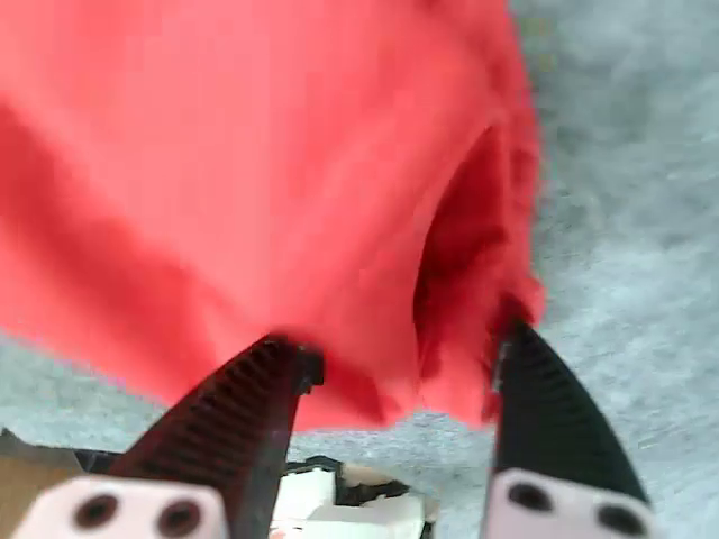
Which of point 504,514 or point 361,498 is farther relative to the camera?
point 361,498

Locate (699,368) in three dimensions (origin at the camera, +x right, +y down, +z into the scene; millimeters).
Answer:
(124, 38, 183)

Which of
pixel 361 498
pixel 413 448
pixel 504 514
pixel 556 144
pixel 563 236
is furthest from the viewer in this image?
pixel 361 498

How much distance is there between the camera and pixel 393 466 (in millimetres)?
251

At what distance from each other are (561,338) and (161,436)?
134 mm

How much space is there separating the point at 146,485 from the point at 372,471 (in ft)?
0.65

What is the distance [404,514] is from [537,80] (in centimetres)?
23.4

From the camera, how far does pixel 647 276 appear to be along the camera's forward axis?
149 mm

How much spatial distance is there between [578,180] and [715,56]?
3.6 centimetres

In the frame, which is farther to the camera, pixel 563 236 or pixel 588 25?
pixel 563 236

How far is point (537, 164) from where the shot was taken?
11.8cm

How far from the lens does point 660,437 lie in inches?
8.64

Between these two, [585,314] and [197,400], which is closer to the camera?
[197,400]

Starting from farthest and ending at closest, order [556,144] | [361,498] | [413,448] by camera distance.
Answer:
[361,498] > [413,448] > [556,144]

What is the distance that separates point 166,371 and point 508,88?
131 mm

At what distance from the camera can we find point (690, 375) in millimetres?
186

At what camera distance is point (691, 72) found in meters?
0.10

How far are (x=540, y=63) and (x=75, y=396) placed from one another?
0.702 feet

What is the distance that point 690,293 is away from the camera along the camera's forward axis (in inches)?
6.04

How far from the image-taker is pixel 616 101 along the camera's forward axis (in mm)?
109

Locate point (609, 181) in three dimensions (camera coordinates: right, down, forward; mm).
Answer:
(63, -20, 125)

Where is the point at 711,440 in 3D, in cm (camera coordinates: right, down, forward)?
(15.6, 7.8, 22.1)

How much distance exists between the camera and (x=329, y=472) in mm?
249
